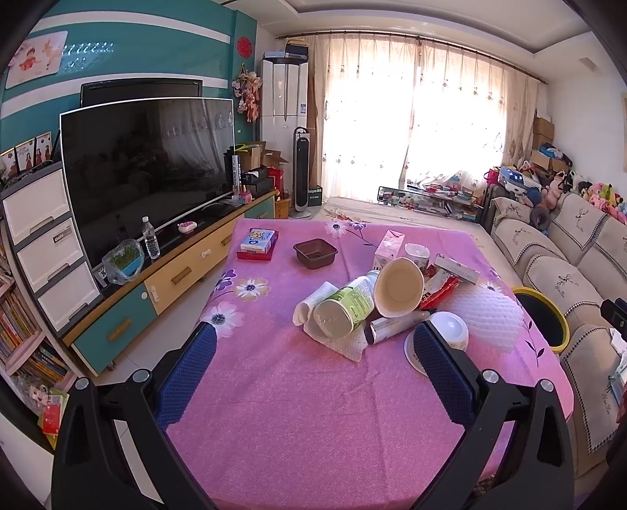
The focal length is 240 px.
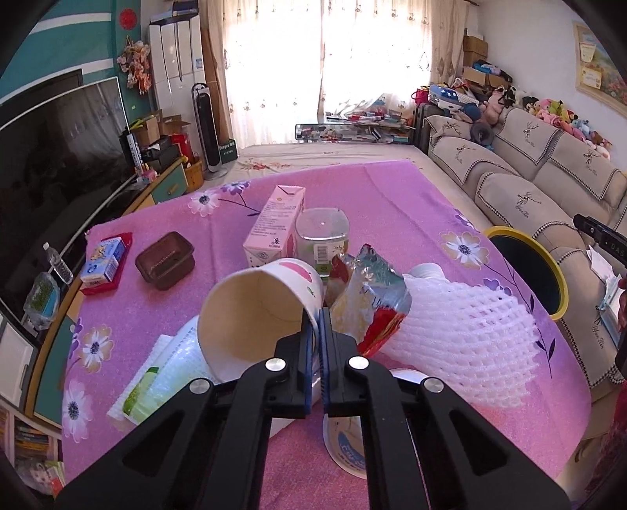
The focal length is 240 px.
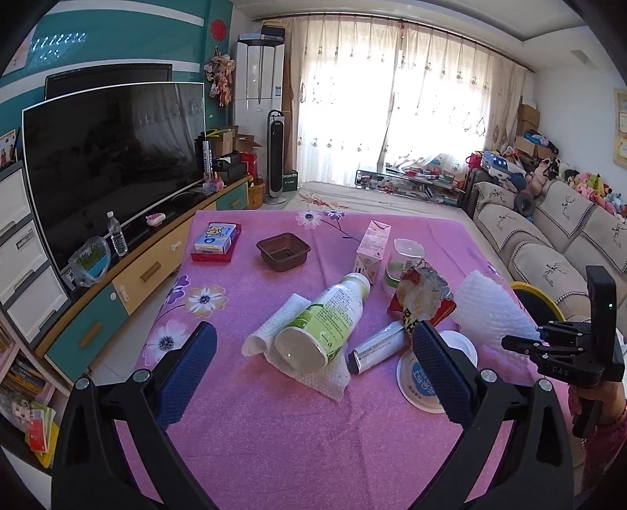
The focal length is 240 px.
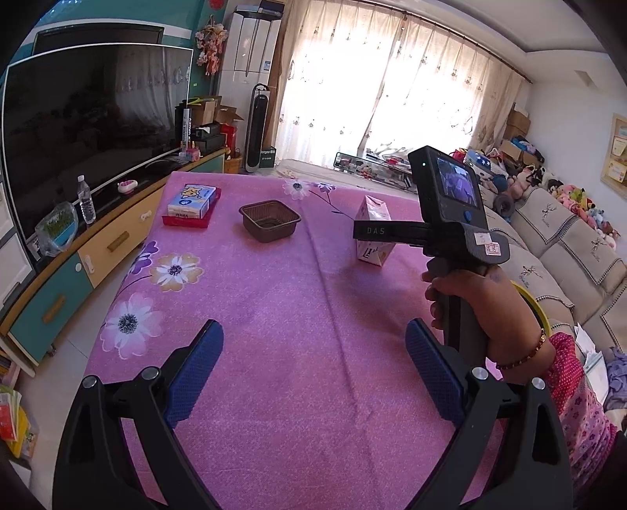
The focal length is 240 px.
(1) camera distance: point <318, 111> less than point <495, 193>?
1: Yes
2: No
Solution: 2
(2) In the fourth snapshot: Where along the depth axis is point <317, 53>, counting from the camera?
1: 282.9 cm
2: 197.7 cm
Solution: 2
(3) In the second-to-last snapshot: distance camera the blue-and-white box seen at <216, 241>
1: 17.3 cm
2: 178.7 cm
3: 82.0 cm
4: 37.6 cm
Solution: 4
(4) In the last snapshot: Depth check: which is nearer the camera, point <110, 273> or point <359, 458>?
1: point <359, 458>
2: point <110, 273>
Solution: 1
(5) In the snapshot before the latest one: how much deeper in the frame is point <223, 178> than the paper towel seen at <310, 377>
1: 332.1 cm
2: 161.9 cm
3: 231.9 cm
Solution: 2
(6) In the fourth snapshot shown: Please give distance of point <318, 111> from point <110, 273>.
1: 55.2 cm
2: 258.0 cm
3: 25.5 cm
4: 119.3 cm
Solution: 2
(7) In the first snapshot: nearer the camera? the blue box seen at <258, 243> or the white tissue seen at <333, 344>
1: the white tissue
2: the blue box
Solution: 1
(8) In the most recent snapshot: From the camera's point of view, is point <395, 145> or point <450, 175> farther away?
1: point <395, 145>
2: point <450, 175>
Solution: 1
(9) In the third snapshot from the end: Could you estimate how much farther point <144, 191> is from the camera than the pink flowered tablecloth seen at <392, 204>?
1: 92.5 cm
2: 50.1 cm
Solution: 1
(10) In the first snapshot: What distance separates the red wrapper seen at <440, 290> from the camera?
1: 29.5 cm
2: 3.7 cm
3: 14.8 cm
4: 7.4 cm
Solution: 1
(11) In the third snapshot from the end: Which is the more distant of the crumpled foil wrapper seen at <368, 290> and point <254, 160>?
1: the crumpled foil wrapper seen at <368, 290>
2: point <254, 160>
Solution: 2
